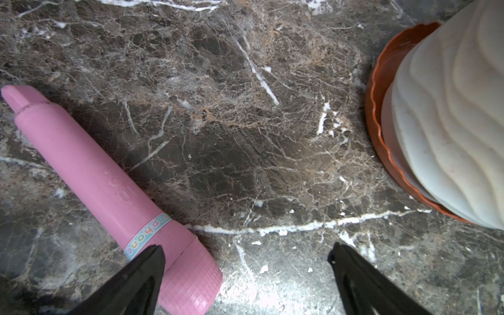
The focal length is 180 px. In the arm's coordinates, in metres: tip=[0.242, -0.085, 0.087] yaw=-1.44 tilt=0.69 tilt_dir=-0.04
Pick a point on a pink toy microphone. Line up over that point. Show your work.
Pink toy microphone: pixel (139, 225)
Where the gripper would land: (236, 226)
Offset right in the picture ≈ -0.073 m
Offset up in the picture ≈ 0.009 m
Picture right, in the arm's axes = (cos(yaw), sin(yaw)) = (cos(-1.44), sin(-1.44)) = (0.130, -0.991)
Picture up, in the arm's axes = (-sin(yaw), cos(yaw)) = (0.991, 0.130)
Move = offset right × picture right + offset up × picture up = -0.073 × (0.130, -0.991) + 0.009 × (0.991, 0.130) = (-0.001, 0.074) m
New position = tip + move = (0.242, -0.085) + (-0.001, 0.074) = (0.241, -0.011) m
Distance to move = √((-0.001)² + 0.074²) = 0.074 m
Lined up before moving (within 0.02 m)? 0.074 ≥ 0.02, so no
